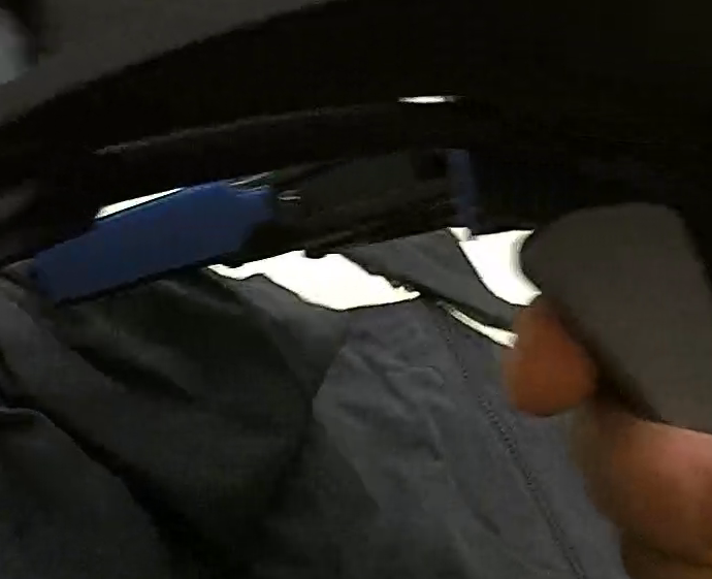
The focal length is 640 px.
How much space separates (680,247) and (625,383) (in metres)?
0.022

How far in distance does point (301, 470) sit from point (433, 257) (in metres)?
0.209

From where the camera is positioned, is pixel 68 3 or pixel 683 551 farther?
pixel 683 551

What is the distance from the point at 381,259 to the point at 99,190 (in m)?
0.240

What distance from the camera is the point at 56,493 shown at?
4.78 inches

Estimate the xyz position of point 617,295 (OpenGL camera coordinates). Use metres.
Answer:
(0.039, 0.001, -0.089)

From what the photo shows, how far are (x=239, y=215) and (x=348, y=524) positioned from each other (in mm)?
95

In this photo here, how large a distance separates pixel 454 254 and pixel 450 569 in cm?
23.8

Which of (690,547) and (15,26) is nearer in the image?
(15,26)

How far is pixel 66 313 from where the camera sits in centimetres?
15.1

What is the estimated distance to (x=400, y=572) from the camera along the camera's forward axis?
174mm

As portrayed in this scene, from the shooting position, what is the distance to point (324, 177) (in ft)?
0.494

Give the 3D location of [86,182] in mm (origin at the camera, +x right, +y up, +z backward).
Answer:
(-38, 17, -87)

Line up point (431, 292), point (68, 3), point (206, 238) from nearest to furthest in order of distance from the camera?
point (68, 3) → point (206, 238) → point (431, 292)

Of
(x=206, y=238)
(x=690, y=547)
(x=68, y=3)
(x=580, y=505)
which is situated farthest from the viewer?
(x=580, y=505)

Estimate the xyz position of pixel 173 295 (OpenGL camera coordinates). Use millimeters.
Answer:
(-49, -1, -170)

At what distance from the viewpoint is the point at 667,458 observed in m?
0.085

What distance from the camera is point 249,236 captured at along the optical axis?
14.9 cm

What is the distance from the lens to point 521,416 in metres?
0.302

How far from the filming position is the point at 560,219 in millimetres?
92

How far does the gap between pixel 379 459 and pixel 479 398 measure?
9.3 centimetres

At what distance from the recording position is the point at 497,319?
366 mm
